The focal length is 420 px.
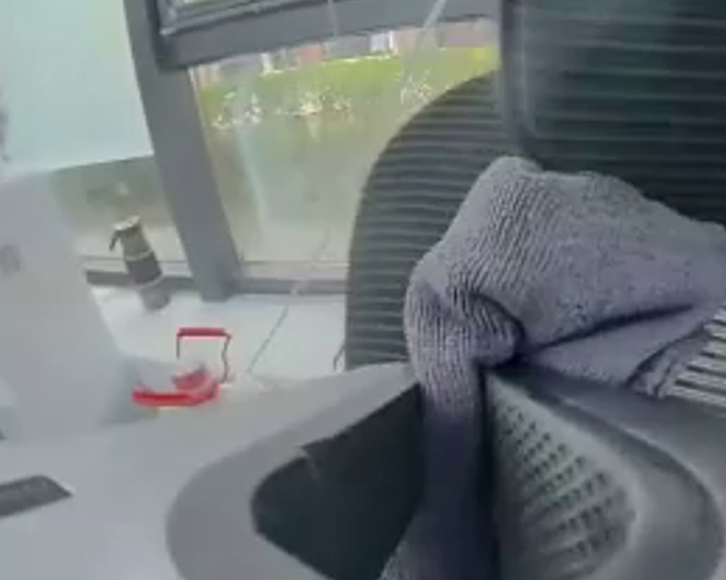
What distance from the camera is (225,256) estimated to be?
4.187 ft

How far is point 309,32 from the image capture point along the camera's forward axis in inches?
31.53

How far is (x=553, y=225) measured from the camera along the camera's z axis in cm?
9.3

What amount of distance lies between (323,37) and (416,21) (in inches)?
8.19

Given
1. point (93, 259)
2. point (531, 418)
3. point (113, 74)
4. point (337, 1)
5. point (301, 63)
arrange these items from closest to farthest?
point (531, 418) < point (337, 1) < point (301, 63) < point (113, 74) < point (93, 259)

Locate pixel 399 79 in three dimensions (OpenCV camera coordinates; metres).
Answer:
(0.069, -0.459, 0.861)

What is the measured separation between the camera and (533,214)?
94 millimetres

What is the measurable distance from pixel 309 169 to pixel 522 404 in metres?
1.049

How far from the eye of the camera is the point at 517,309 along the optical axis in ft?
0.325

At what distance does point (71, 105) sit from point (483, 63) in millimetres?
1262

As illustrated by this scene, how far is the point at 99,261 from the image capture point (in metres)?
1.511

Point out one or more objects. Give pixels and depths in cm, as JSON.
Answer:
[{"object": "grey cloth", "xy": [559, 261], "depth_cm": 9.4}]

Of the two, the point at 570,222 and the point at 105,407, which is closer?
the point at 570,222

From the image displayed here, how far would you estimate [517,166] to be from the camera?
0.320ft

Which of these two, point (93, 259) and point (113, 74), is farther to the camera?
point (93, 259)

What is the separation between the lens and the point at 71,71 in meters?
1.111

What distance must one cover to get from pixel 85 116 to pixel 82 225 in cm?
43.4

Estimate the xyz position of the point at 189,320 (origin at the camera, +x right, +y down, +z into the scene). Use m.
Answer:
(-0.491, 0.100, 1.246)
